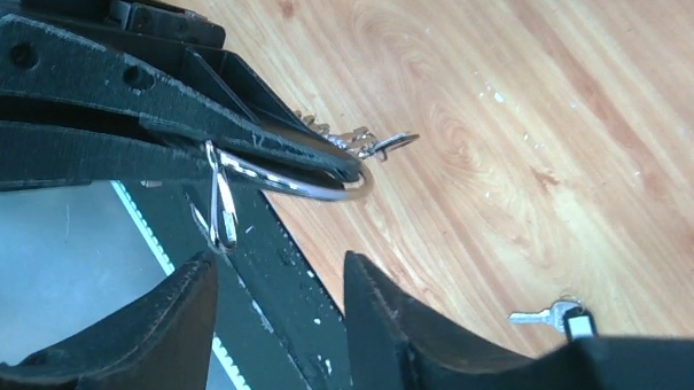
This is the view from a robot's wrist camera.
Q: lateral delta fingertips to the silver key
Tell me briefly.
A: 22.3 centimeters right, roughly.
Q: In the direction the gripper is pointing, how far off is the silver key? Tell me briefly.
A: Approximately 9.9 centimeters.
